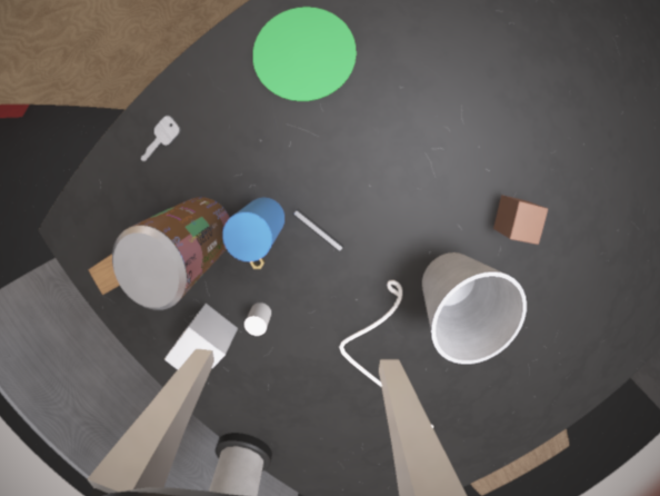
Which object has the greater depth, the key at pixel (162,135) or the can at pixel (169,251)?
the key

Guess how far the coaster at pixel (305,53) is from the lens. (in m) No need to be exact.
About 0.26 m.

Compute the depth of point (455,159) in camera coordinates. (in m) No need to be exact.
Around 0.30 m.

